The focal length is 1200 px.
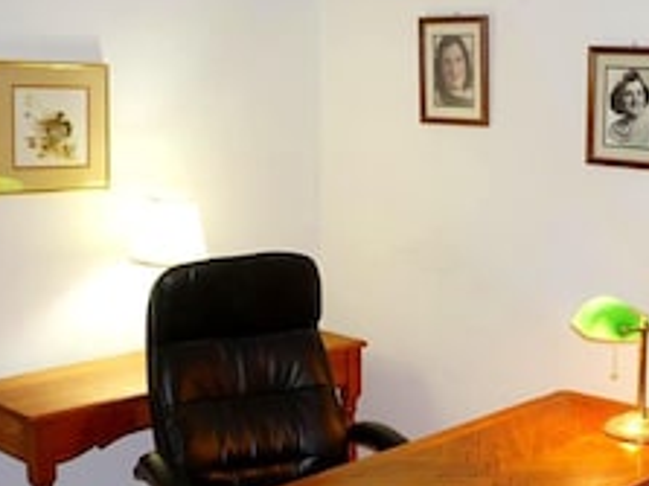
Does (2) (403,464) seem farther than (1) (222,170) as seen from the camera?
No

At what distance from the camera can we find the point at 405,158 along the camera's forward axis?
14.3ft

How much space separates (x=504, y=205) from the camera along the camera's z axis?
4012 millimetres

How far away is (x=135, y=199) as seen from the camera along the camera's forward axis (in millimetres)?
4183

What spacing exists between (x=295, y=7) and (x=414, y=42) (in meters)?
0.53

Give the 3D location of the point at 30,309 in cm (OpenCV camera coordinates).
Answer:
(-92, 22, 397)

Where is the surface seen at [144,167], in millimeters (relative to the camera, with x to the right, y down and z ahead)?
(-594, -249, 4194)

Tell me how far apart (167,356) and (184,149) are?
111 cm

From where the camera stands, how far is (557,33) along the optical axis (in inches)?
149

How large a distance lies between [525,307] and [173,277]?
1.25 metres

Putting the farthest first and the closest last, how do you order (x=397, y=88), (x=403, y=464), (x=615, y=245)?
(x=397, y=88)
(x=615, y=245)
(x=403, y=464)

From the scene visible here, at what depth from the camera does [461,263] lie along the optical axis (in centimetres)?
419

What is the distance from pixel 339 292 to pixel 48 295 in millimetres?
1159

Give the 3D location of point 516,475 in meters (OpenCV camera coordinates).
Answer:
(0.48, 0.58, 2.94)

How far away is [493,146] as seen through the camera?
4.03 meters

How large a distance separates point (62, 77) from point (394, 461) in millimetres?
1693

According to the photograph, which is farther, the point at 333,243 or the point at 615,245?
the point at 333,243

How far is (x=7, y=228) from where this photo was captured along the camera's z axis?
3895 millimetres

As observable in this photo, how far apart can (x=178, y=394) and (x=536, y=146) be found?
1.40 m

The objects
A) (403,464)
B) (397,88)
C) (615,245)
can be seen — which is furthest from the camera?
(397,88)

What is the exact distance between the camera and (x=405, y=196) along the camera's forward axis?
4.37 metres

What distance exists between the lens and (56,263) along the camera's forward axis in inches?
158

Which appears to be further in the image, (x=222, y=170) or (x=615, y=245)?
(x=222, y=170)
